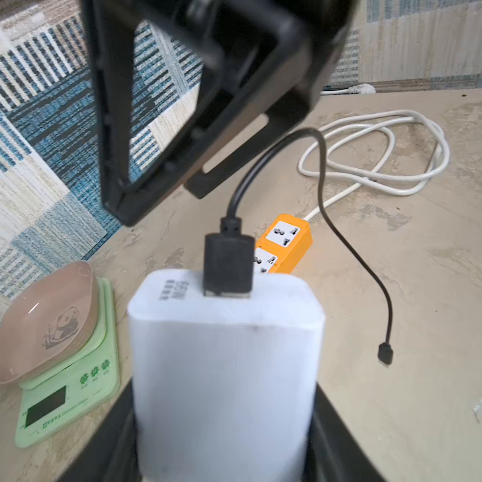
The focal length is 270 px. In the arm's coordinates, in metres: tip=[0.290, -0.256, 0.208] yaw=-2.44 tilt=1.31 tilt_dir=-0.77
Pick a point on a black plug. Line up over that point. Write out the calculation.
Black plug: pixel (385, 348)
Going straight down, the gripper lands at: (224, 386)
Offset right in the image: about 0.090 m
Offset up in the image: about 0.081 m
Image right, in the arm's axes = (cos(yaw), sin(yaw)) = (cos(-2.44), sin(-2.44)) = (-0.764, -0.645)
Image up, in the arm's axes = (-sin(yaw), cos(yaw)) = (0.645, -0.764)
Move = offset right * image right + offset up * image up = 0.090 * (-0.764, -0.645) + 0.081 * (0.645, -0.764) = (-0.017, -0.120) m
New position = tip + move = (0.290, -0.256) + (-0.017, -0.120) = (0.273, -0.376) m
Distance to move = sqrt((-0.017)^2 + (-0.120)^2) = 0.121 m
Lined up to begin with (within 0.02 m)? 0.121 >= 0.02, so no
